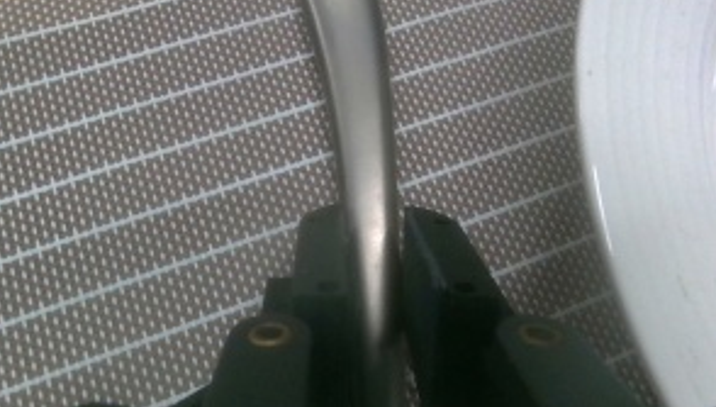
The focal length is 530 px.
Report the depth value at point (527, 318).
Roughly 7.3 centimeters.

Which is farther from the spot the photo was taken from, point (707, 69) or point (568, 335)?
Point (707, 69).

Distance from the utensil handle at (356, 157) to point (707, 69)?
Roughly 7.1 centimeters.

